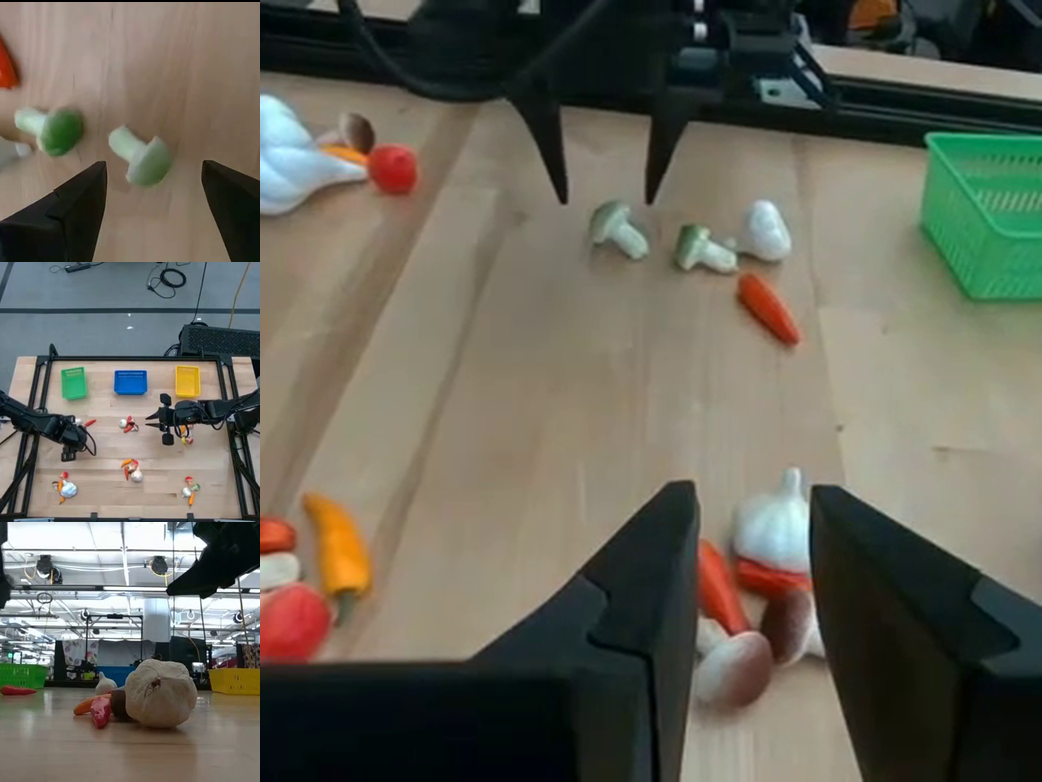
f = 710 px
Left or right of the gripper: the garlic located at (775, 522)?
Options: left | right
right
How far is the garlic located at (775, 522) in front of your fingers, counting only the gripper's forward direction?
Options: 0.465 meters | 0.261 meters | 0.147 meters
0.147 meters
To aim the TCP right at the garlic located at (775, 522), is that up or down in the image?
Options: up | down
down
